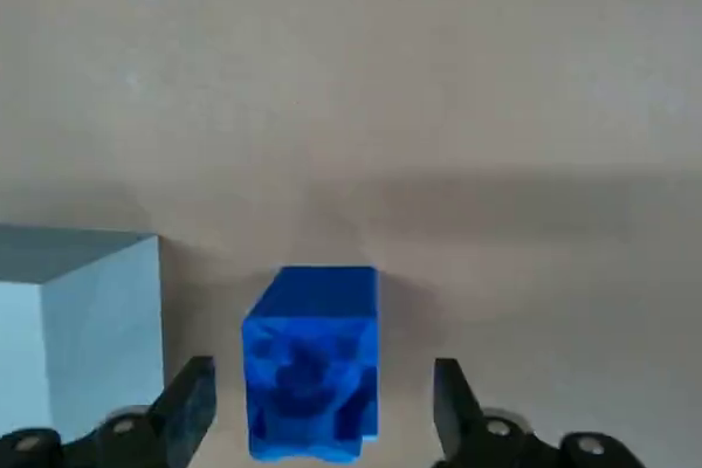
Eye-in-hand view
<question>Give me the side offset to the grey block near (69, 311), measured from the fingertips. Give it in cm.</question>
<answer>left: 8.8 cm</answer>
<question>offset fingertips→the blue toy near (310, 360), gripper frame, all three axes
Give it in cm.</question>
<answer>left: 0.4 cm, then up: 0.9 cm, then back: 1.1 cm</answer>
<question>Work out whether, in its camera frame, the gripper shifts up or down to point straight at the grey block near (69, 311).</question>
<answer>up</answer>
